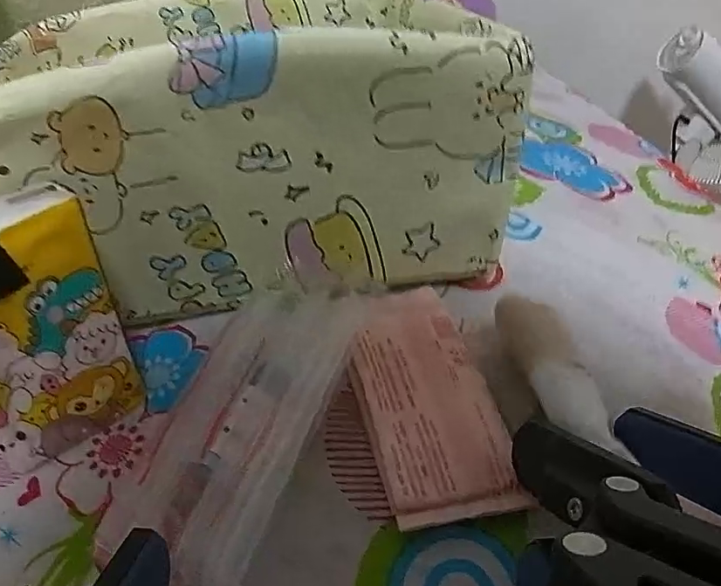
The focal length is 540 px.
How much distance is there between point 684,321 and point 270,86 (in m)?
0.189

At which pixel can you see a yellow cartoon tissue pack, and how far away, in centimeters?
[27,326], 12.1 centimeters

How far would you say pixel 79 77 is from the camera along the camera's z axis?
11.9 centimetres

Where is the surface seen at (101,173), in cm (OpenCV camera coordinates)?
(-7.2, -3.7, 13.8)

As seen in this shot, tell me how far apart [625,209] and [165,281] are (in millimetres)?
245

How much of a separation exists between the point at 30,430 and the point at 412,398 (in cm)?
11.4

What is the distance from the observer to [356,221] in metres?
0.176

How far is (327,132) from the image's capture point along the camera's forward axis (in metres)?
0.153

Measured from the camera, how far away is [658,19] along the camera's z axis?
0.669 meters

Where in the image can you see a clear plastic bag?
[261,430]

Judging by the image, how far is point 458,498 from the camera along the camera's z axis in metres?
0.130

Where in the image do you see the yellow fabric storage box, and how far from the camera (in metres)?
[238, 168], 0.152 metres

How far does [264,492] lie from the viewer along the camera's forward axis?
128 mm

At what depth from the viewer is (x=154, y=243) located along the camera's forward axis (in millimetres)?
158

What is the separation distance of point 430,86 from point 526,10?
62.2 centimetres

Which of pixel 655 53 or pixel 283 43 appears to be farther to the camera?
pixel 655 53

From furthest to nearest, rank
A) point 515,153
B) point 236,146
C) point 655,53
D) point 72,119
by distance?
point 655,53 > point 515,153 > point 236,146 > point 72,119

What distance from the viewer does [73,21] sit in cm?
22.3

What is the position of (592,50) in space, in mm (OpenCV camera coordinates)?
(339, -375, 691)
